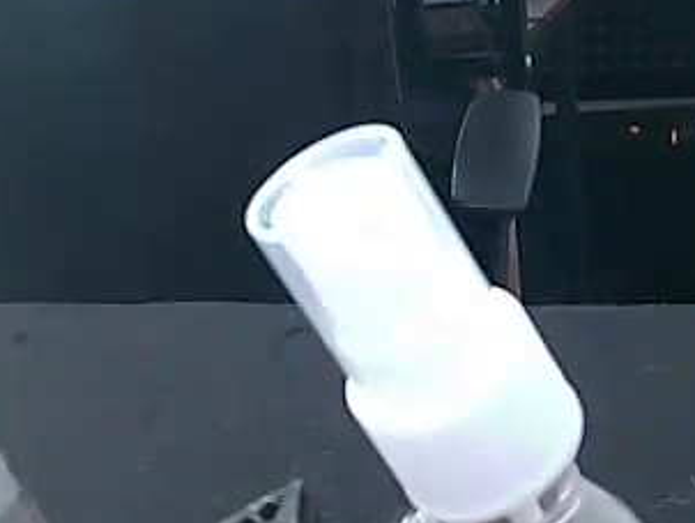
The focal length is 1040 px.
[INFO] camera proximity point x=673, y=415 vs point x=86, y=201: Point x=673, y=415
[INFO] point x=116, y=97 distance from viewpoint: 69.2 centimetres
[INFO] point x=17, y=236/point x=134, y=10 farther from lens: Point x=17, y=236
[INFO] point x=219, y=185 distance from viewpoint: 71.7 centimetres
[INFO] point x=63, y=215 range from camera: 74.7 centimetres
